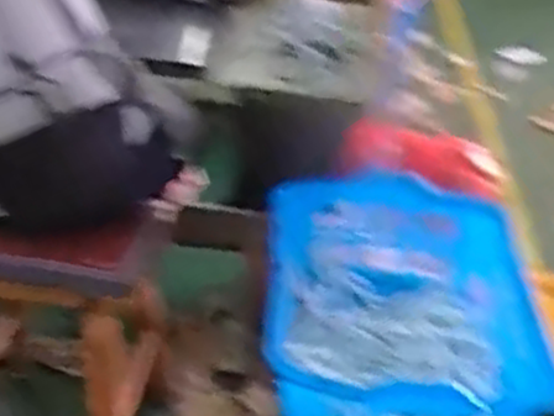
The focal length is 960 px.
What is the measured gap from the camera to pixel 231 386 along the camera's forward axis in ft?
6.68

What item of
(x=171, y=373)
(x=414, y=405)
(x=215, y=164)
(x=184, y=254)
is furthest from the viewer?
(x=184, y=254)

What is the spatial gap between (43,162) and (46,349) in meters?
0.76

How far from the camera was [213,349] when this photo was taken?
6.729 ft

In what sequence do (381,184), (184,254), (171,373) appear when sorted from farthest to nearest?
1. (184,254)
2. (171,373)
3. (381,184)

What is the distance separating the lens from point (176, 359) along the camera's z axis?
6.585ft

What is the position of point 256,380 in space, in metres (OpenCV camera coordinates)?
(-0.043, 0.363, 2.024)

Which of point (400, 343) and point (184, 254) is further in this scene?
point (184, 254)

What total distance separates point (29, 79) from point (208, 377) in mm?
839

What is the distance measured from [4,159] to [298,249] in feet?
1.71

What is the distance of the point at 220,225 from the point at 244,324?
0.24 metres

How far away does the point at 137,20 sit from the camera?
2006mm

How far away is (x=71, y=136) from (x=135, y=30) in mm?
651

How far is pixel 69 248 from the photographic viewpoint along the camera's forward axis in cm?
159.7

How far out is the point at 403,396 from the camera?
1.30 meters

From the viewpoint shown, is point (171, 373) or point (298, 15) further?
point (171, 373)

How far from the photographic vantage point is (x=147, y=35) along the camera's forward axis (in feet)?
6.73

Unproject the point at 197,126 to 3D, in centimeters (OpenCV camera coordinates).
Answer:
(-14.3, -14.6, 171.1)

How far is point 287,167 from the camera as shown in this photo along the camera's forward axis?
1.86 metres

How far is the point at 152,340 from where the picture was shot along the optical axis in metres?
1.91

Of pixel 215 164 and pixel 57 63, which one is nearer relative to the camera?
pixel 57 63

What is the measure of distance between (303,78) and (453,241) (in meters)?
0.43

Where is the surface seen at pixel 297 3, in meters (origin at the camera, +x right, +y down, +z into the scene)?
(0.037, -0.372, 1.723)
